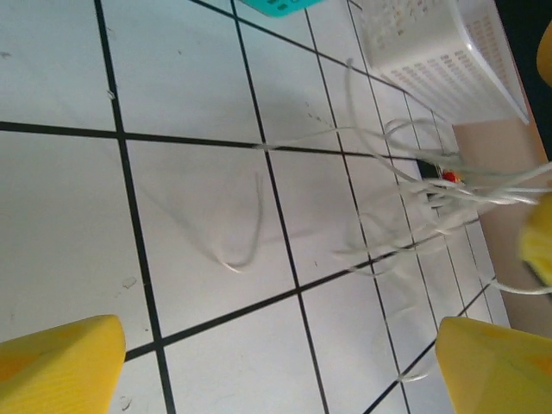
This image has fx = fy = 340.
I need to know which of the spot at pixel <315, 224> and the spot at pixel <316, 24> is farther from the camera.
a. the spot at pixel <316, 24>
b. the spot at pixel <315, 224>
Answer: a.
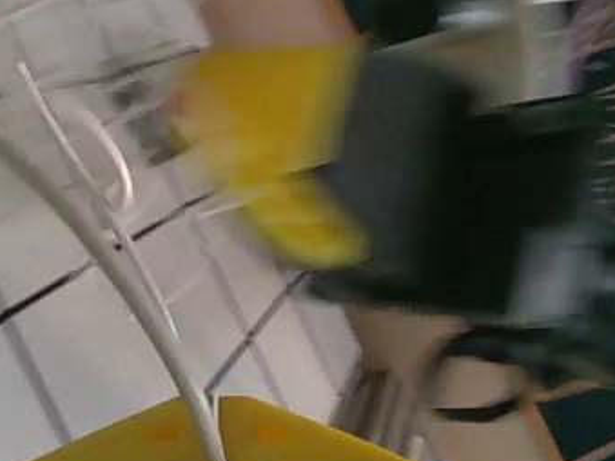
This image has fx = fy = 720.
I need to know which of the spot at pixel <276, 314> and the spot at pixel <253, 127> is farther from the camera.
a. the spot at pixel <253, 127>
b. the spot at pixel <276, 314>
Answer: b.
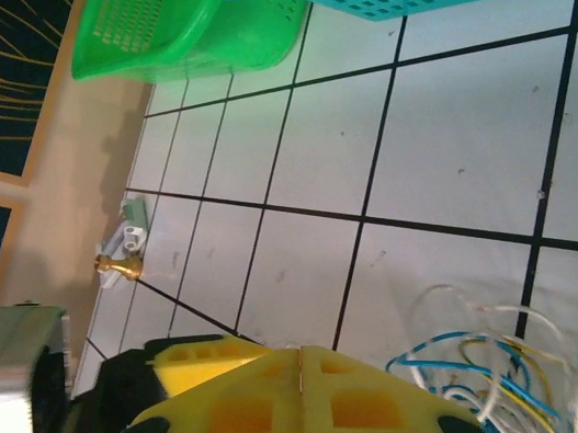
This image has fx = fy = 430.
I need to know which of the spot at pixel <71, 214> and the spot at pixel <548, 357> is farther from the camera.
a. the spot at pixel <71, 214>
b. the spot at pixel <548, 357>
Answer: a.
